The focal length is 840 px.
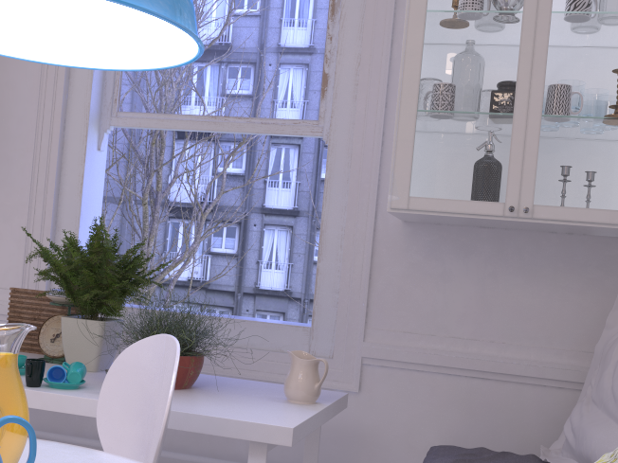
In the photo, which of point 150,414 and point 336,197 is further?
point 336,197

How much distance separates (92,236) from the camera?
266cm

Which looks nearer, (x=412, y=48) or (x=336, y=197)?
(x=412, y=48)

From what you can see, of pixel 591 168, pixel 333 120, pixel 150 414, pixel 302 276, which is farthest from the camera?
pixel 302 276

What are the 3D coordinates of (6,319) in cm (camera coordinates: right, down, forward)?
(-126, 37, 347)

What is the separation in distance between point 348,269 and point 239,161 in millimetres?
3804

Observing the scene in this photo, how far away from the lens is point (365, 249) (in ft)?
10.3

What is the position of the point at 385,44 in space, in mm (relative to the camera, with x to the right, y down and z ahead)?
(282, -690, 3161)

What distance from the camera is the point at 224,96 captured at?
347 centimetres

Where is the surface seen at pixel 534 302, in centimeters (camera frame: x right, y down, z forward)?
(80, 25, 298)

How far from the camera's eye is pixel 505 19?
268 centimetres

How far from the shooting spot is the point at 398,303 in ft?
10.2

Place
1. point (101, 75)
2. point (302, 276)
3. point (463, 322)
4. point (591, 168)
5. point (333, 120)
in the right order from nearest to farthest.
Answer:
point (591, 168)
point (463, 322)
point (333, 120)
point (101, 75)
point (302, 276)

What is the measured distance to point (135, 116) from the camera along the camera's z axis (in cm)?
355

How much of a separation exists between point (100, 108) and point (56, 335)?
43.7 inches

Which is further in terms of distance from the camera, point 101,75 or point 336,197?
point 101,75

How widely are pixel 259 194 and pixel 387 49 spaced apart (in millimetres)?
3689

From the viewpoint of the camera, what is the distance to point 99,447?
10.8 ft

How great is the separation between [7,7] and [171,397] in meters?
0.87

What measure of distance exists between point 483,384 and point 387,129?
3.28 ft

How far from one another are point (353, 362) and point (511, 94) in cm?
112

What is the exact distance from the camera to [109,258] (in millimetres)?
2740

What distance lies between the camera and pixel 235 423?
85.0 inches
